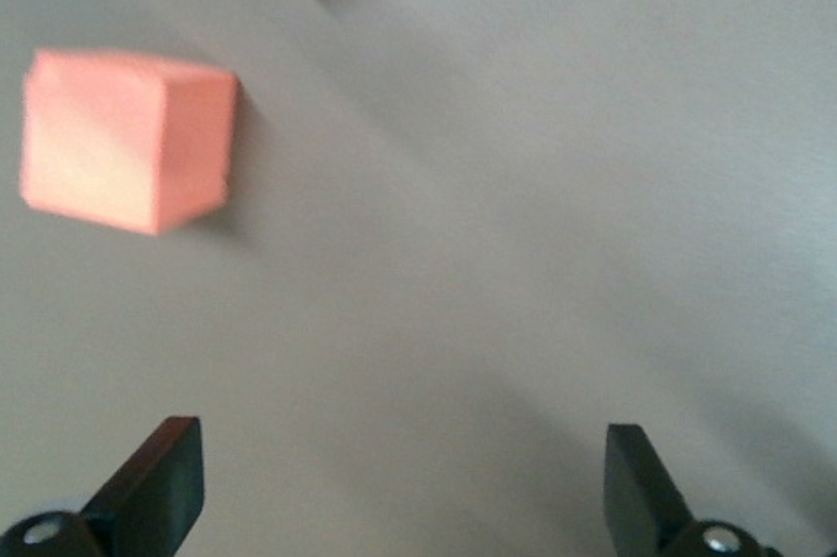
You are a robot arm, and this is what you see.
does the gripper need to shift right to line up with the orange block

No

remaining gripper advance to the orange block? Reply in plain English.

The orange block: 10.8 cm.

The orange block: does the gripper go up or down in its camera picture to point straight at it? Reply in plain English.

Move the hand up.

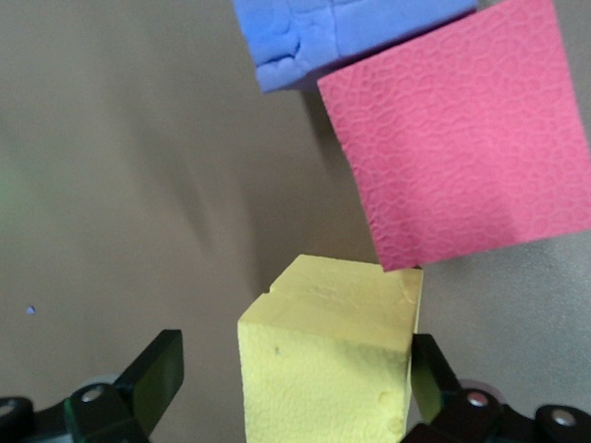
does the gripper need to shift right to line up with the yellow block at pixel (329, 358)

Yes

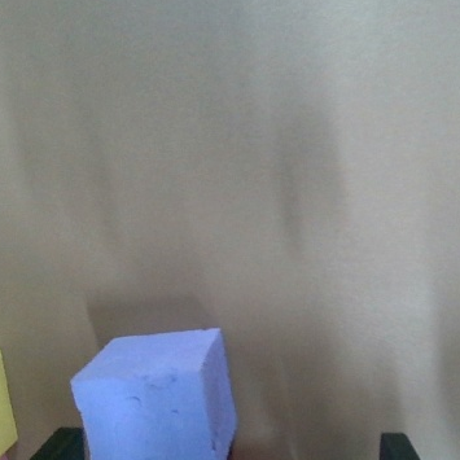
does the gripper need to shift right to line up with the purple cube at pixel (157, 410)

No

